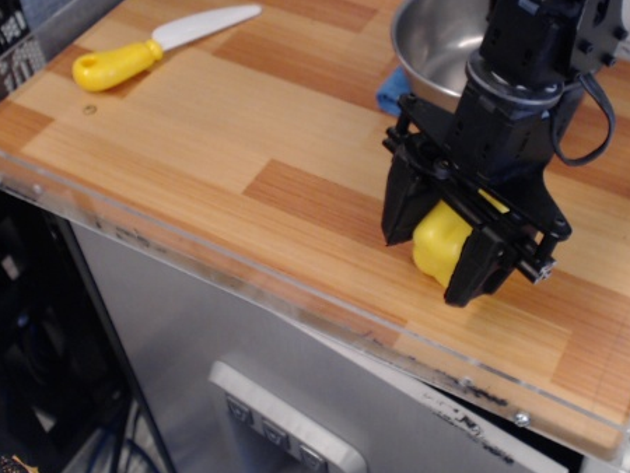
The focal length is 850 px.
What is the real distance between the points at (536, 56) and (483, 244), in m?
0.08
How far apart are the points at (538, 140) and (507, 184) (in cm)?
2.3
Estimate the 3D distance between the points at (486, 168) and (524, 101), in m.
0.04
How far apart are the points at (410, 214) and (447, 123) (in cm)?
5.1
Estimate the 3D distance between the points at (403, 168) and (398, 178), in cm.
0.7
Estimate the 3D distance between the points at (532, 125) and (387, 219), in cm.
9.3
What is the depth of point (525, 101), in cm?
32.7
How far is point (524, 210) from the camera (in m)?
0.35
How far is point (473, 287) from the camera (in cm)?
36.9
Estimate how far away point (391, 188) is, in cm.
39.7
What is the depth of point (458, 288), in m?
0.38
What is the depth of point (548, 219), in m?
0.35
